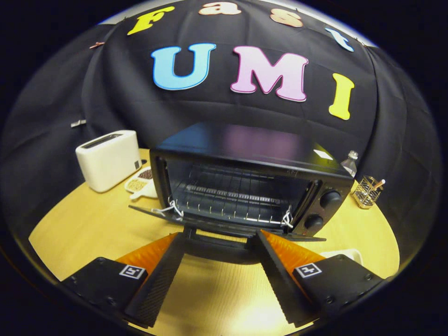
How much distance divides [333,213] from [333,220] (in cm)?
16.7

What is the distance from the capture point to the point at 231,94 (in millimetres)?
633

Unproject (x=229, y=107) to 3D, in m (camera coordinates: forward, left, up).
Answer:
(0.664, -0.026, 0.321)

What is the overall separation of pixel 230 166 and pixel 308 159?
0.129m

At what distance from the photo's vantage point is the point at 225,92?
0.627 metres

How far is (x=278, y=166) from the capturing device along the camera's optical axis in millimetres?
193

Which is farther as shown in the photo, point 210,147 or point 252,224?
point 252,224

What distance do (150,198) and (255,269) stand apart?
1.078 ft

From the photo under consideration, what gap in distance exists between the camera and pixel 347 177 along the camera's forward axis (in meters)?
0.182

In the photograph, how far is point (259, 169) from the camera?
0.650 feet

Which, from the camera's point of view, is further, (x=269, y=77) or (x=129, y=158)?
(x=269, y=77)

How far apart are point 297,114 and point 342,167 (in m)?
0.554

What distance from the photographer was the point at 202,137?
27.3 cm

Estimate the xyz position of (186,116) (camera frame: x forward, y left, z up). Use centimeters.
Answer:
(69.2, 18.1, 29.0)

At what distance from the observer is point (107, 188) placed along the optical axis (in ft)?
1.231

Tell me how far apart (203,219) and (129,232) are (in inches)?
6.94

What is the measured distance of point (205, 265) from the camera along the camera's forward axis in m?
0.217

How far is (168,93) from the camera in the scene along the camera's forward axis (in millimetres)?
635

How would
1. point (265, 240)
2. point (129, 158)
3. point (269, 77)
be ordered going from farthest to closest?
point (269, 77), point (129, 158), point (265, 240)

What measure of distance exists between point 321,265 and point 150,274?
0.105 meters

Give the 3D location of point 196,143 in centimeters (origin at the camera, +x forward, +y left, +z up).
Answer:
(24.6, 4.5, 4.7)

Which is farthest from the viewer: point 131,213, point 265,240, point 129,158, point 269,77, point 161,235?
point 269,77

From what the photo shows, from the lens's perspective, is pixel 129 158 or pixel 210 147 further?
pixel 129 158
